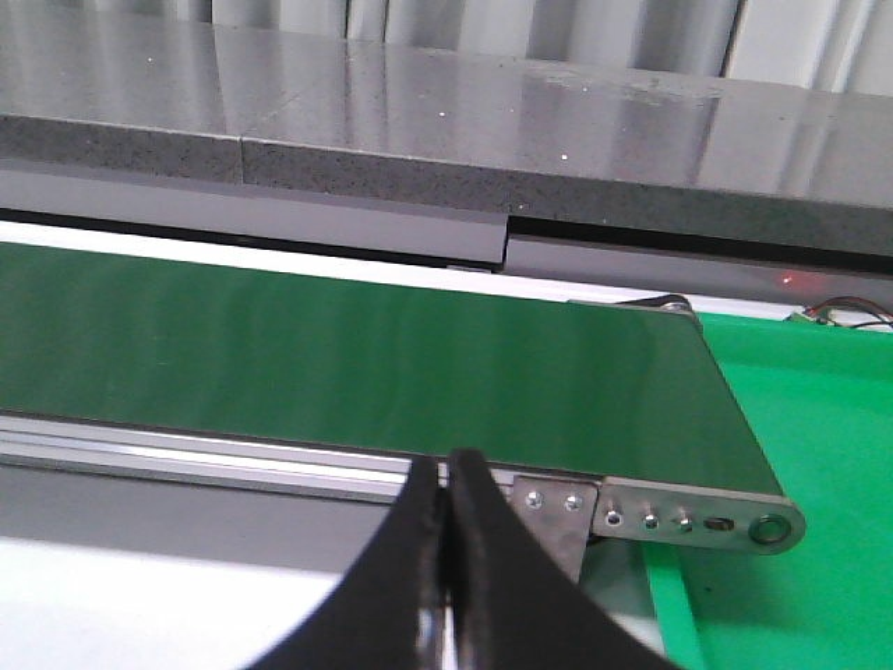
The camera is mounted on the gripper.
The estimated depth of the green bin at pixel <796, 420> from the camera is 44.0 cm.
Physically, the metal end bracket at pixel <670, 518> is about 8.2 cm in length.
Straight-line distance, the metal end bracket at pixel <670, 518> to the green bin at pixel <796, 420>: 21.5 cm.
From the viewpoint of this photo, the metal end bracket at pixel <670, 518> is 27.3 cm away.
